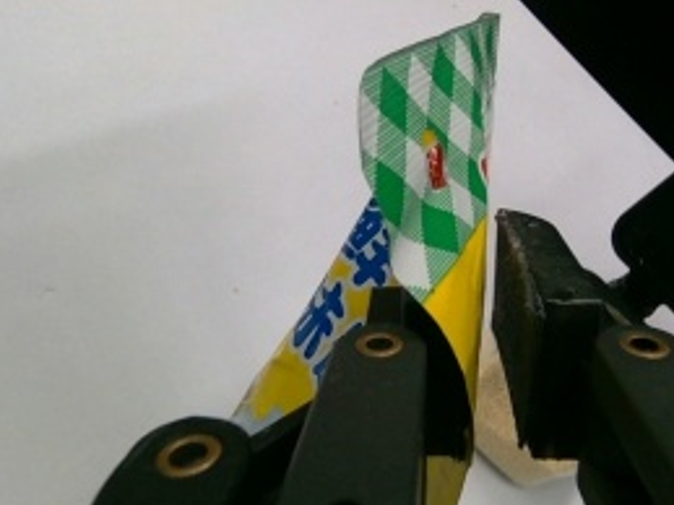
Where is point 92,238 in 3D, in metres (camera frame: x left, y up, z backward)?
(0.109, 0.006, -0.272)

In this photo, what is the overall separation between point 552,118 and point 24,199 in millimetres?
394

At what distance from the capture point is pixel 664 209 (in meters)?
0.246

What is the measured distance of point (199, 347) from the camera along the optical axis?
264mm

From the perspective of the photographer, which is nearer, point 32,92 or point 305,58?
point 32,92

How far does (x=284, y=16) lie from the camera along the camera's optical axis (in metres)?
0.403

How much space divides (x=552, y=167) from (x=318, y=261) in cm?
23.4

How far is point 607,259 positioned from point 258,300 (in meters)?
0.273

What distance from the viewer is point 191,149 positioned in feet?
1.038

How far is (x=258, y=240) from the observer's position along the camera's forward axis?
11.96 inches

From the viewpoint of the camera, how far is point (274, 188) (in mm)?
325

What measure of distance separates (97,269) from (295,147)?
0.439 ft

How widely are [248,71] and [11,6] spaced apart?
0.123 meters

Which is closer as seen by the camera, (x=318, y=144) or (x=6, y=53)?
(x=6, y=53)

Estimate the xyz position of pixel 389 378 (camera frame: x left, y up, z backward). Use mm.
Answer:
(-6, -15, -67)

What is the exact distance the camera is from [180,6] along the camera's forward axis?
0.368m

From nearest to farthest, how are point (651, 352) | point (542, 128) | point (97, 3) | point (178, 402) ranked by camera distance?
point (651, 352), point (178, 402), point (97, 3), point (542, 128)

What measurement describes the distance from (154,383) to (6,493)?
6.0 cm

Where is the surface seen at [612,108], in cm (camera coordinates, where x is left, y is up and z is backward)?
(-27.3, 14.4, -52.6)

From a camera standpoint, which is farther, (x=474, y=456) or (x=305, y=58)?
(x=305, y=58)

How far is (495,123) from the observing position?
43.6cm

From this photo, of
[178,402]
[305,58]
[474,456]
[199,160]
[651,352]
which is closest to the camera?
[651,352]

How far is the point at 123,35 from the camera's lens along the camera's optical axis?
33.9 centimetres
